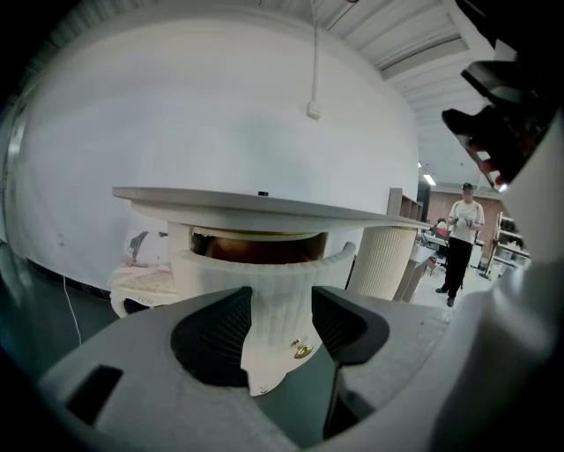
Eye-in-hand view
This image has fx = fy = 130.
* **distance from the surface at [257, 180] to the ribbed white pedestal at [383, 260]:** 75.0 cm
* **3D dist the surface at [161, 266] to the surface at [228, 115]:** 75.0 cm
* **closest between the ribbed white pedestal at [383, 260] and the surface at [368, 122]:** the ribbed white pedestal at [383, 260]
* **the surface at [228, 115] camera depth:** 53.0 cm
